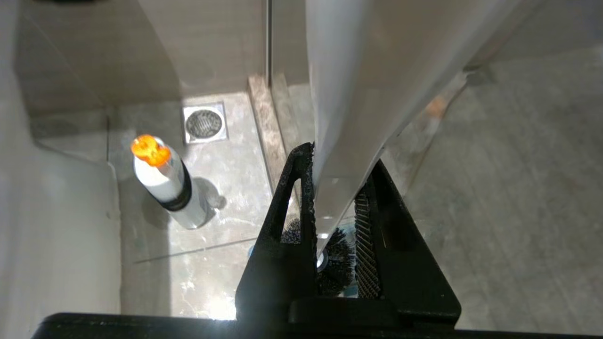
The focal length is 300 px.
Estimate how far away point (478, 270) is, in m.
0.62
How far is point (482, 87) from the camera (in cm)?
83.9
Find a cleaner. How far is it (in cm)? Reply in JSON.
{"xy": [160, 168], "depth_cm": 40.1}
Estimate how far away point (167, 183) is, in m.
0.42
